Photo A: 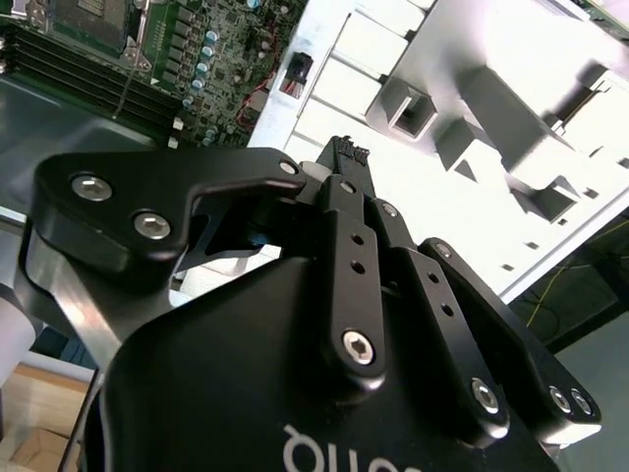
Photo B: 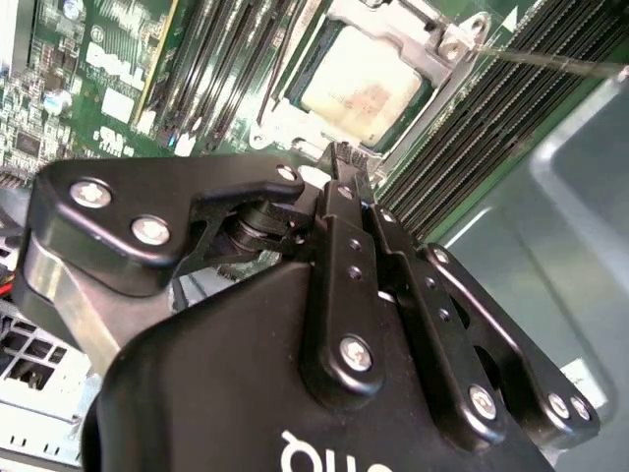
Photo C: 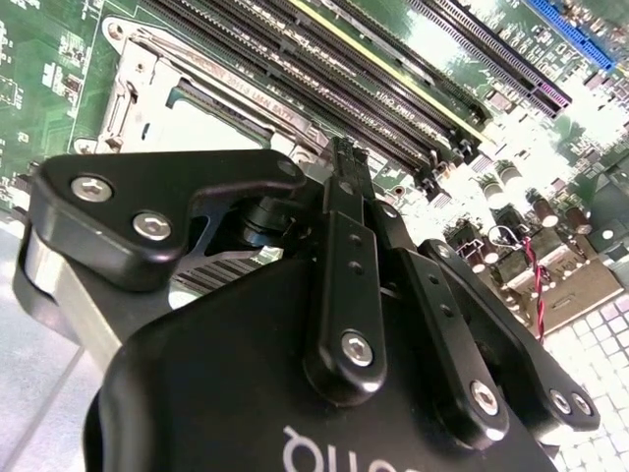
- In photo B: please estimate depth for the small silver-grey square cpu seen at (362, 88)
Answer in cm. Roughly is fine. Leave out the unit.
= 17
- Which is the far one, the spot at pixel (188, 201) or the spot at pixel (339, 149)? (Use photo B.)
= spot at pixel (339, 149)
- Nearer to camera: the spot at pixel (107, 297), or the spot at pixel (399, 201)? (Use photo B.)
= spot at pixel (107, 297)
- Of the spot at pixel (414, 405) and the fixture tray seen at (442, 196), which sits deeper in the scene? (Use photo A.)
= fixture tray seen at (442, 196)
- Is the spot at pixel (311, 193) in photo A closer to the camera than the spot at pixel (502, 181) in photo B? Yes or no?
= Yes.
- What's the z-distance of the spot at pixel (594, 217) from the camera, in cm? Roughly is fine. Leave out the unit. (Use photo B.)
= 15
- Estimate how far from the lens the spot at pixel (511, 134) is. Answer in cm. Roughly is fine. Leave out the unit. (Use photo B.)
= 19
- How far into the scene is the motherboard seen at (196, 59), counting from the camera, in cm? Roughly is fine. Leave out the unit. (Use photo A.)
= 32
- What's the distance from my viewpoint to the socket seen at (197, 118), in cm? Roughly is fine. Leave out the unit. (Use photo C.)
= 15
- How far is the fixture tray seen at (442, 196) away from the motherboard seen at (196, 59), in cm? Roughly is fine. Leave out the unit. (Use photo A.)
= 27
